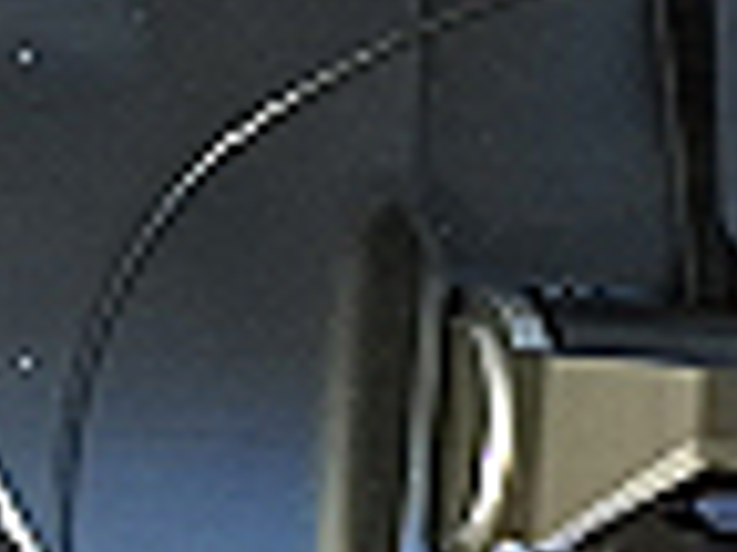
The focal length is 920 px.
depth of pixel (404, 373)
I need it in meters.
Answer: I'd say 0.404 meters.
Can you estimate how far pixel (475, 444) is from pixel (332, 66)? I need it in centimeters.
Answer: About 19.9 centimeters, straight-line.
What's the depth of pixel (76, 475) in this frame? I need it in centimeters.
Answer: 39.1 centimeters from the camera.
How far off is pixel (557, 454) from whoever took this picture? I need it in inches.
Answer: Estimated at 12.9 inches.
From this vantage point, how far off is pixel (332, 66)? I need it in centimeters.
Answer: The depth is 45.1 centimeters.
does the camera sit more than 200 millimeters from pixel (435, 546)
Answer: yes
